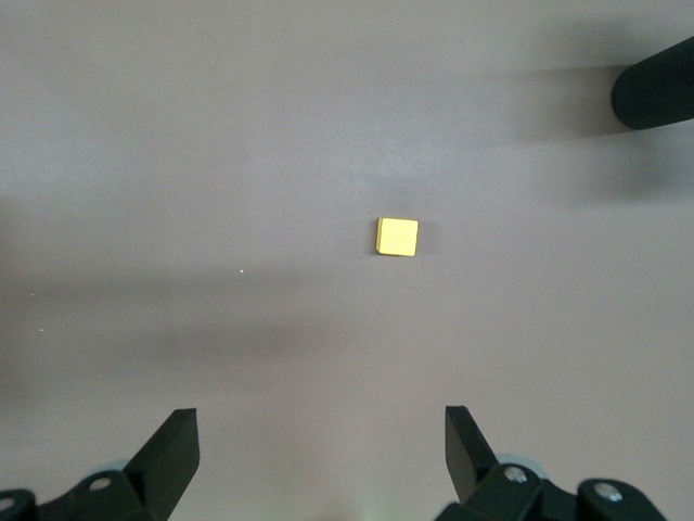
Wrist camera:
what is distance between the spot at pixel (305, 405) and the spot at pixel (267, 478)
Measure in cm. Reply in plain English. The estimated distance from the spot at pixel (267, 478) to the spot at pixel (305, 405) is 14.0 cm.
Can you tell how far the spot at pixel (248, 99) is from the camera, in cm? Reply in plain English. The spot at pixel (248, 99) has a depth from the camera of 60.3 cm.
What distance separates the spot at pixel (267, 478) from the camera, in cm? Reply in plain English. The distance between the lens and the spot at pixel (267, 478) is 67.7 cm.
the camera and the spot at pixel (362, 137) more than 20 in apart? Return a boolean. true
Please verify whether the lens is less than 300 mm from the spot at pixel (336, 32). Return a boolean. false
